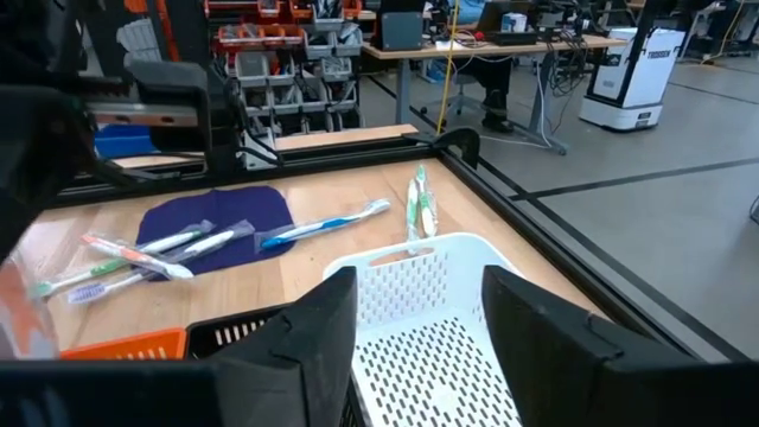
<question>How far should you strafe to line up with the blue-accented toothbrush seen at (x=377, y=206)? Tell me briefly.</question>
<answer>Maybe 0.7 inches to the left.</answer>
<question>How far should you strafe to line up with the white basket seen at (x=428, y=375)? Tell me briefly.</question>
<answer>Maybe 1.1 inches to the right.</answer>
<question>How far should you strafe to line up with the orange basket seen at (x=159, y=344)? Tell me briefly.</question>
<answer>Maybe 7.1 inches to the left.</answer>
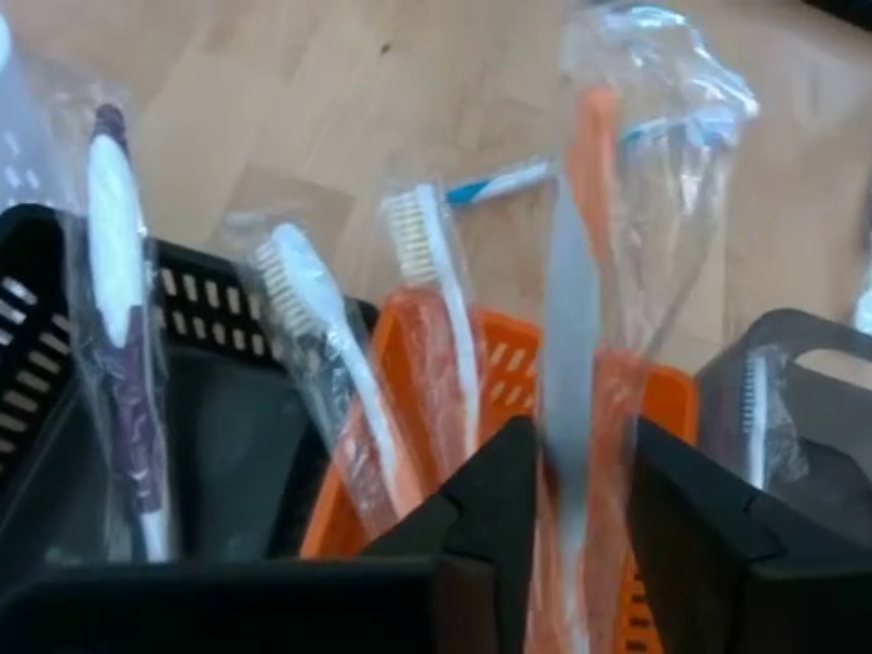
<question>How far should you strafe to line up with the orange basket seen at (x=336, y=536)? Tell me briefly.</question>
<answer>Maybe 2.4 inches to the left.</answer>
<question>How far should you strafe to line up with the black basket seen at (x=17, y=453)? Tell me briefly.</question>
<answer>Maybe 6.8 inches to the left.</answer>
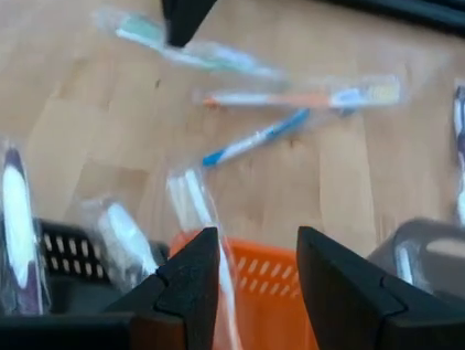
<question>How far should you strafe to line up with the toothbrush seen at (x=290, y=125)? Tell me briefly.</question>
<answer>Maybe 1.9 inches to the right.</answer>
